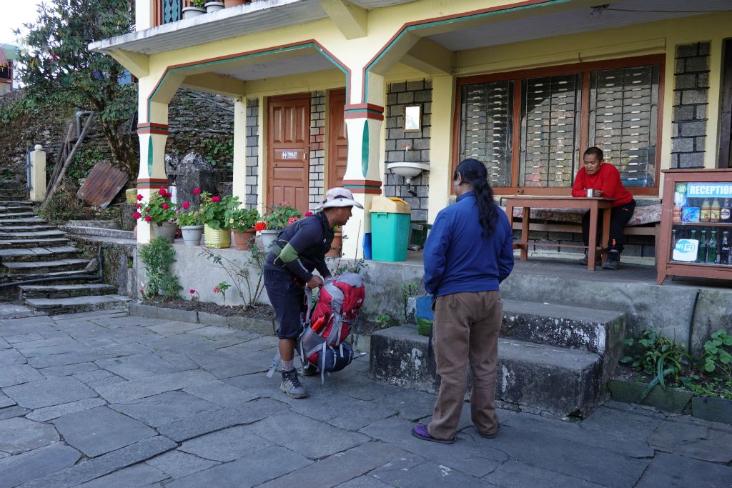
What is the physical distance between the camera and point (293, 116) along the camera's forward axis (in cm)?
1035

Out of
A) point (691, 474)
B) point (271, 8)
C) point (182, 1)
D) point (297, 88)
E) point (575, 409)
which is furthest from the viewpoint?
point (297, 88)

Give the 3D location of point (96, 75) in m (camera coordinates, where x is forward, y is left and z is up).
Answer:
(12.52, 5.69, 3.57)

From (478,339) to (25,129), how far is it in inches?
668

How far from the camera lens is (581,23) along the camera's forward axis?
22.9 ft

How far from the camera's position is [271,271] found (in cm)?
461

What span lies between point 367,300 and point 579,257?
278cm

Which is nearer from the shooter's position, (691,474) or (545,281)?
(691,474)

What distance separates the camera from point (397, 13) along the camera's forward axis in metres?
6.39

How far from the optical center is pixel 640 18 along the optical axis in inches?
267

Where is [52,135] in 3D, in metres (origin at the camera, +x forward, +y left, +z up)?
(16.59, 8.78, 3.04)

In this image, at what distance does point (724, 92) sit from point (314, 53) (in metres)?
5.01

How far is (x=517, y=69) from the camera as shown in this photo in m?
7.88

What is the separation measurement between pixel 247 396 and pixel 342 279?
1.19 m

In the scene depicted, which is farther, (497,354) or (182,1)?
(182,1)

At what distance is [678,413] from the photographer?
4.36m

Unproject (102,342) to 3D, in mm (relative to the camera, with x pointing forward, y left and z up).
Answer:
(6598, 2935, -1099)

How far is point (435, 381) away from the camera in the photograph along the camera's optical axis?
185 inches

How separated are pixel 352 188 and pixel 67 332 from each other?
12.6 feet

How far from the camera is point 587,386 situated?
166 inches

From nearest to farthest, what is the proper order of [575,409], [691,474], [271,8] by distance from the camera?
1. [691,474]
2. [575,409]
3. [271,8]

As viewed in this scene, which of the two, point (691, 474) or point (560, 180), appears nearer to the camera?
point (691, 474)

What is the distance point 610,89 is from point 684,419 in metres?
4.43
